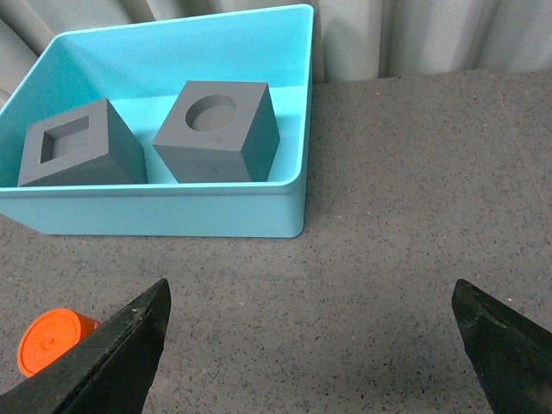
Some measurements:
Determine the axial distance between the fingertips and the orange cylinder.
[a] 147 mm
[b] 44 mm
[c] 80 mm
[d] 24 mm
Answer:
[c]
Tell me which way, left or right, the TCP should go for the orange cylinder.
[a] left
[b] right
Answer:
[a]
